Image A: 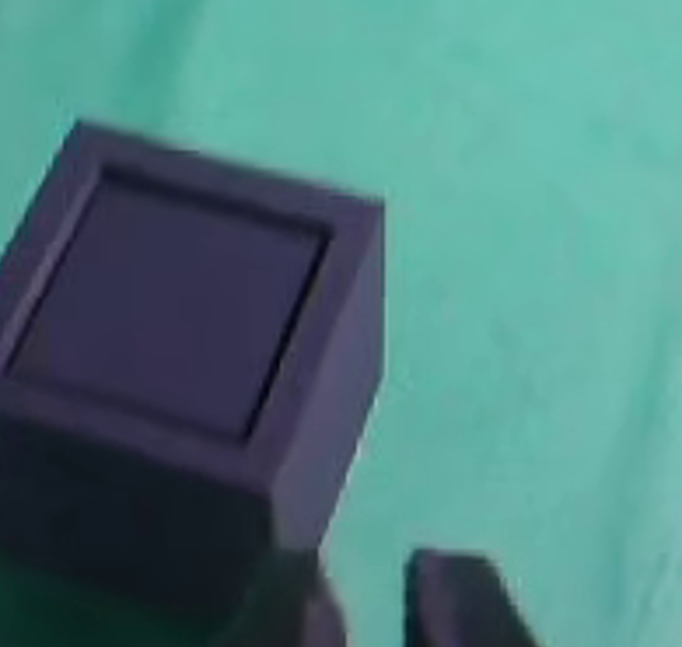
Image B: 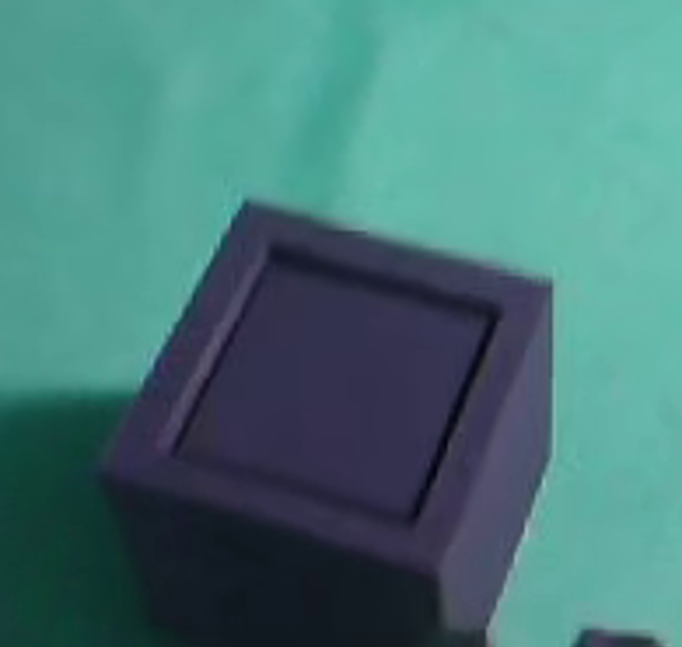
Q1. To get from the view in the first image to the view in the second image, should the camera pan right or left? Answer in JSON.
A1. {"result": "left"}

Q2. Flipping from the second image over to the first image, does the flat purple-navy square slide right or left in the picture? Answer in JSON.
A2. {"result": "left"}

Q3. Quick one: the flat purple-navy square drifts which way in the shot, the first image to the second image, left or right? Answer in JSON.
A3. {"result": "right"}

